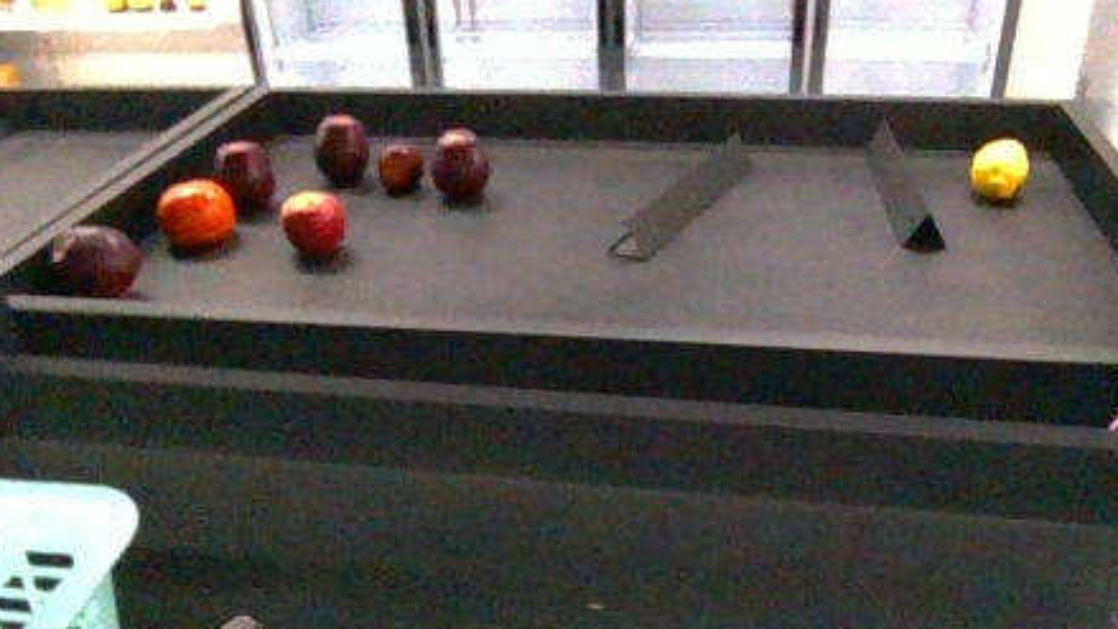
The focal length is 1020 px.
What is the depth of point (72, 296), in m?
1.08
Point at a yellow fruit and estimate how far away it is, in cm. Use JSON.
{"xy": [1002, 161], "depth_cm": 129.2}
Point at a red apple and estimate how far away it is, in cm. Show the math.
Pixel: (311, 217)
Opposite edges: (313, 192), (313, 258)
Span in pixels = 258 - 192 = 66 px
Actual span ≈ 7.7 cm
Depth = focal length · actual span / span in pixels = 1020 · 7.7 / 66 = 119.0 cm
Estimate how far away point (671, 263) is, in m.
1.17
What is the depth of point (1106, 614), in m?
0.69
